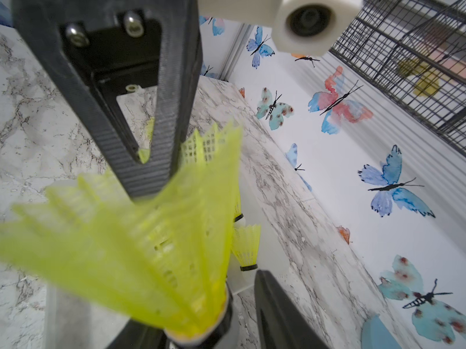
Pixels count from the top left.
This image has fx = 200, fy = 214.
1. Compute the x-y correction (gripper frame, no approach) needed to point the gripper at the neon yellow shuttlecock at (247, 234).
5.3 cm to the right; 12.0 cm down
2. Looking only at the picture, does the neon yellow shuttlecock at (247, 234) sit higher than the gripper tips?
yes
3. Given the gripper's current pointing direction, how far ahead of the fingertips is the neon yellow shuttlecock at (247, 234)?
about 16.3 cm
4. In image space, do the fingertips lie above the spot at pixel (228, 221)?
no
